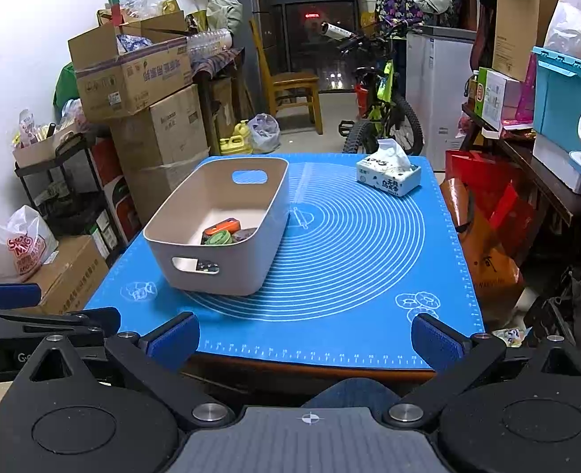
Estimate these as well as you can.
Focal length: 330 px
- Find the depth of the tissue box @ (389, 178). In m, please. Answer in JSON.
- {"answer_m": 0.728}
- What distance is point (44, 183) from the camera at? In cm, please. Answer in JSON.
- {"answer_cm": 124.0}
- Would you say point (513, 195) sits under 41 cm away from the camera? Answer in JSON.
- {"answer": false}
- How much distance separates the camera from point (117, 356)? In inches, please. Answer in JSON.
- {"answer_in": 2.9}
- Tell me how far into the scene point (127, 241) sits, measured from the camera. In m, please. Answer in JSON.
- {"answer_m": 1.481}
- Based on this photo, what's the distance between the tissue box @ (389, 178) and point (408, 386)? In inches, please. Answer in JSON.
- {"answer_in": 18.7}
